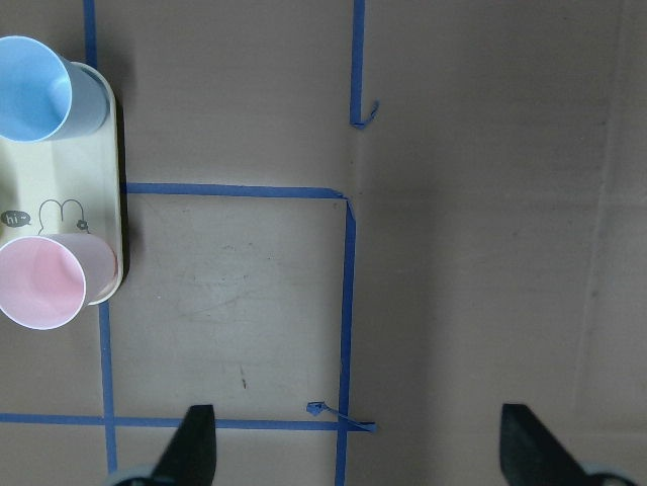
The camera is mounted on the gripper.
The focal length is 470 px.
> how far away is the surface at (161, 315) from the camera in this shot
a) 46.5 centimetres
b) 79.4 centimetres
a
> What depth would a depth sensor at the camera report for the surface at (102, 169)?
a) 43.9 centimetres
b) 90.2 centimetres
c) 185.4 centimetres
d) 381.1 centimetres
a
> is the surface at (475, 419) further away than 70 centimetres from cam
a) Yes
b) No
b
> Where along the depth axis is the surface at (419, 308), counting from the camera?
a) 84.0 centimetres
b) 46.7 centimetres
b
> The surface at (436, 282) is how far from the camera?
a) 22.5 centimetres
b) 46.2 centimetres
b
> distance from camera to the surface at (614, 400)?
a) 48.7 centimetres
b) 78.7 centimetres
a
